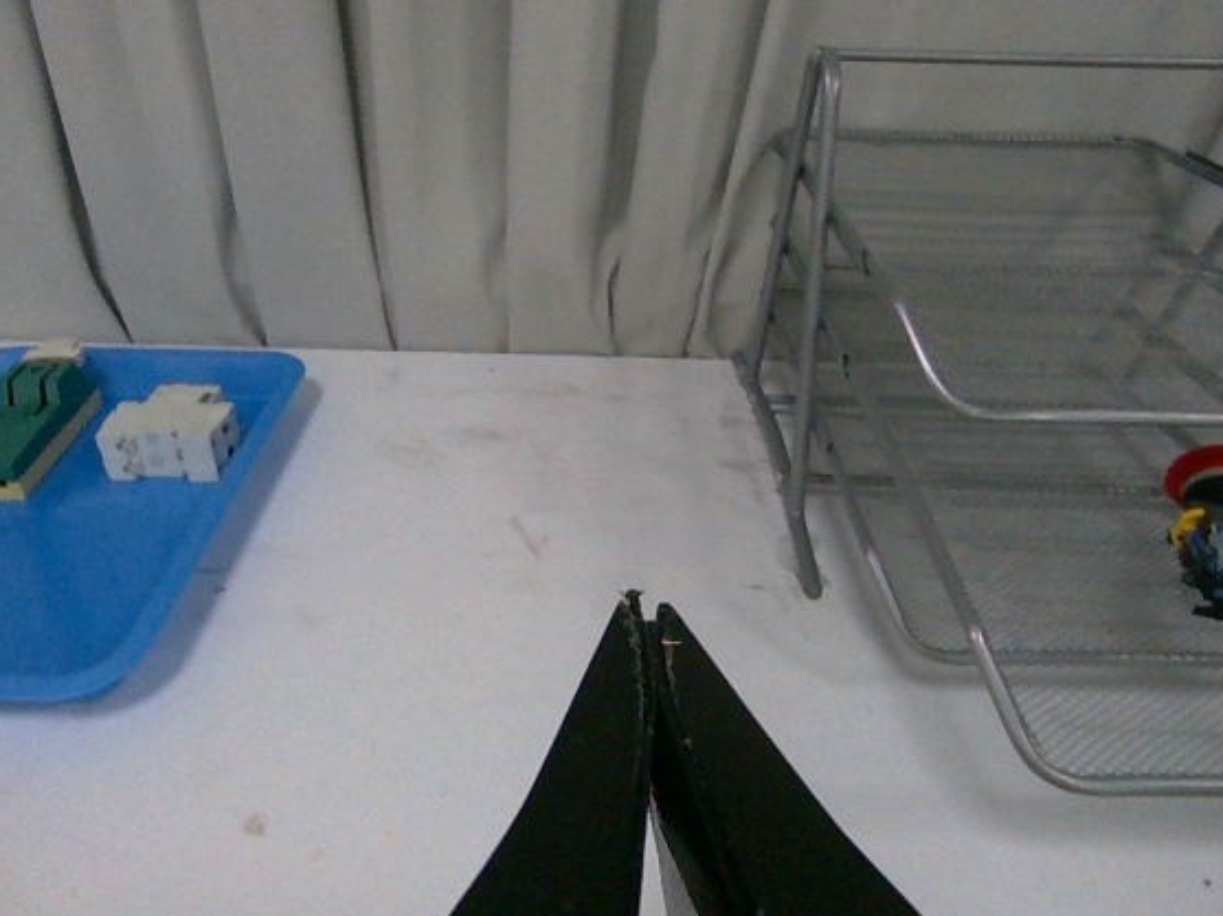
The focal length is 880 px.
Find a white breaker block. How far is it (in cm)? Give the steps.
Position in the image: (170, 433)
Edge pixels: (100, 430), (240, 434)
Size in pixels = √((240 − 100)² + (434 − 430)²) = 140 px
Real size ≈ 8.7 cm
Depth = focal length × real size ÷ size in pixels = 880 × 8.7 ÷ 140 = 54.7 cm
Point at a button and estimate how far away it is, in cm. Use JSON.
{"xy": [1217, 528], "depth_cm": 34.6}
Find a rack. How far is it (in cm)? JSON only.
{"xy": [811, 317], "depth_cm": 49.3}
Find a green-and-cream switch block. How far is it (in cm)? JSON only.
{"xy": [18, 429], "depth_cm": 57.2}
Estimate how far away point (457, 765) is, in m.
0.396
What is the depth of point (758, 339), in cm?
68.1
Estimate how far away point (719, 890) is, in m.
0.066
